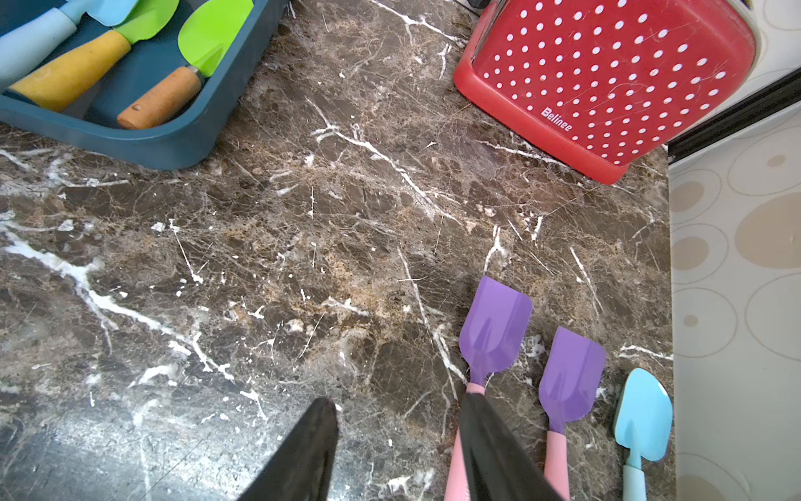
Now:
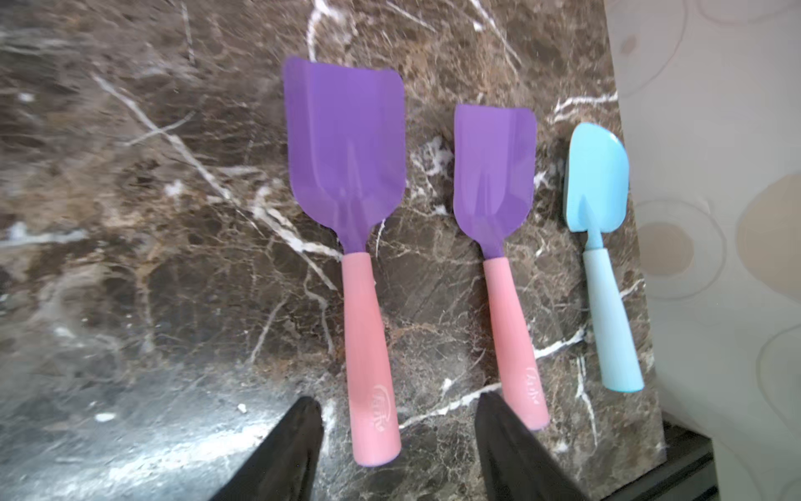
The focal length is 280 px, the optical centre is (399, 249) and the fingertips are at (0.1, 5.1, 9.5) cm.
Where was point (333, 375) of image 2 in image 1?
[438, 453]
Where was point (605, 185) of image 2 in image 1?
[651, 421]
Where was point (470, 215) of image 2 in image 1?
[547, 395]
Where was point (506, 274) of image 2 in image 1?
[562, 448]
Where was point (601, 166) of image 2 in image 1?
[650, 405]
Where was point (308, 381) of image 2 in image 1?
[425, 448]
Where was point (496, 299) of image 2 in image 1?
[550, 463]
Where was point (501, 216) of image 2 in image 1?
[567, 404]
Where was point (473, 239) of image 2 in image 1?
[545, 412]
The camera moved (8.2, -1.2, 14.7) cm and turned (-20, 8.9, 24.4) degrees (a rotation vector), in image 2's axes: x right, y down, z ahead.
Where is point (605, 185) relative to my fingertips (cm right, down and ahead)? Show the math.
Same point in image 1: (651, 421)
Lens distortion: small, but non-square pixels can throw off triangulation
Estimated depth ≈ 23.5 cm
Right of the camera ≈ 17.3 cm
Down from the camera ≈ -4.9 cm
Offset = (right, down, depth) - fingertips = (17.3, -4.9, 23.5) - (0.1, 5.1, 9.5) = (17.2, -10.0, 14.0) cm
Would the fingertips close on that exact spot? no
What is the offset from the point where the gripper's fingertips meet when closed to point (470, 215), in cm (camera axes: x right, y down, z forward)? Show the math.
Same point in image 1: (547, 395)
Lens distortion: small, but non-square pixels can throw off triangulation
Estimated depth ≈ 19.2 cm
Right of the camera ≈ 4.9 cm
Down from the camera ≈ -2.1 cm
Offset = (right, down, depth) - fingertips = (4.9, -2.1, 19.2) - (0.1, 5.1, 9.5) = (4.8, -7.2, 9.7) cm
Would the fingertips close on that exact spot? no
